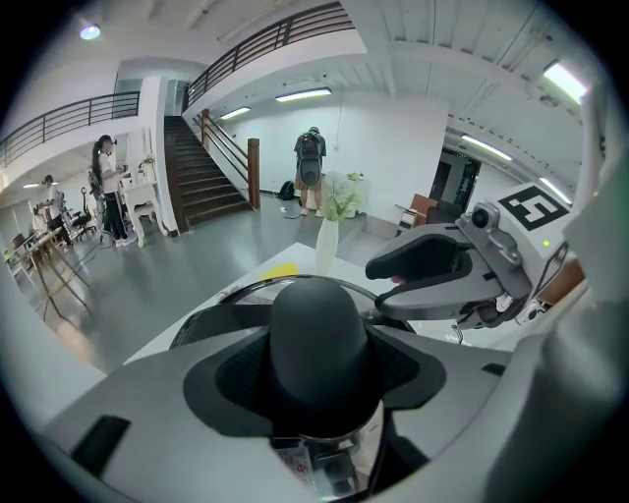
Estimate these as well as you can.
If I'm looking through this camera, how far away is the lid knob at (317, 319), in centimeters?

10.0 cm

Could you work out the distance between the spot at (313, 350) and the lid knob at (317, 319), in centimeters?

2.1 cm

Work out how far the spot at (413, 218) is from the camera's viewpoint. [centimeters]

215.6 cm

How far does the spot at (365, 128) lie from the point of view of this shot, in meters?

2.215 m

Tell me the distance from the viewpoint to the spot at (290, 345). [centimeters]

8.9 cm

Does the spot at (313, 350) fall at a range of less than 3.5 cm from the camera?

No

